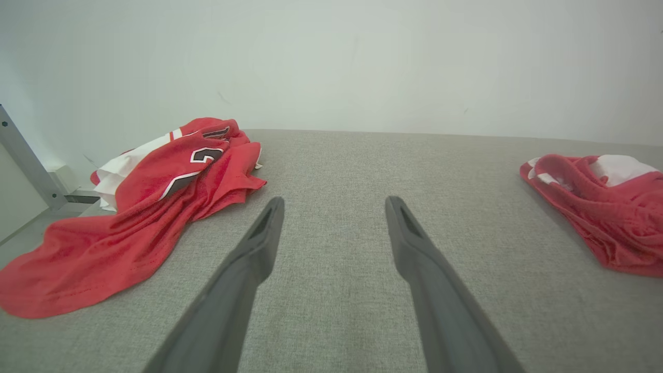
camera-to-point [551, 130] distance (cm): 60.5
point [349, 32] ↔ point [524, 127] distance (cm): 48.1
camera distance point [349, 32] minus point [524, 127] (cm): -8.1
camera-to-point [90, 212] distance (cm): 30.3
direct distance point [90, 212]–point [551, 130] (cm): 92.2
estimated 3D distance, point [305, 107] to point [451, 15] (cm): 36.2
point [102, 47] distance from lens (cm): 56.4
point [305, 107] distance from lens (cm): 61.4
